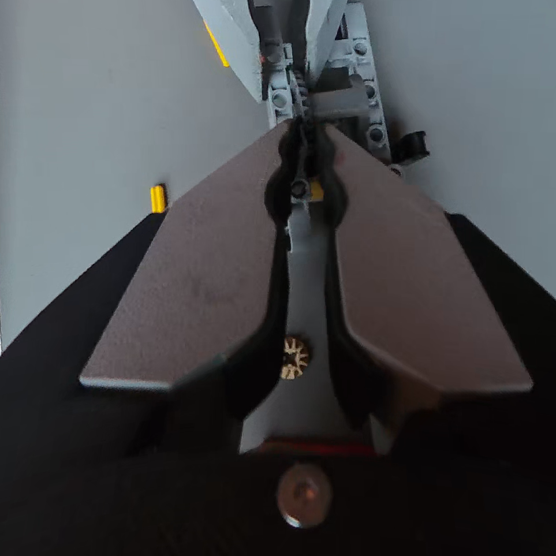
[request] What distance separates pixel <314, 157> from the camera? Reply in plain English.
[reply] Close to 12.2 cm.
[request] What distance separates pixel <191, 25> from the camera? Reply in plain English.
[reply] Close to 17.1 cm.
[request] What distance separates pixel <45, 362> from the camera? Reply in plain English.
[reply] Close to 7.4 cm.
[request] What distance separates pixel <365, 226> from the camera? Reply in plain English.
[reply] Close to 9.1 cm.
[request] What distance separates pixel <312, 57> from the camera? Reply in plain English.
[reply] Close to 13.8 cm.
[request] What distance separates pixel <22, 43> from the camera? Reply in plain English.
[reply] Close to 17.3 cm.
[request] Using depth, how far is pixel <365, 226> from pixel <314, 157>? Reply in plain English.
[reply] The distance is about 3.9 cm.
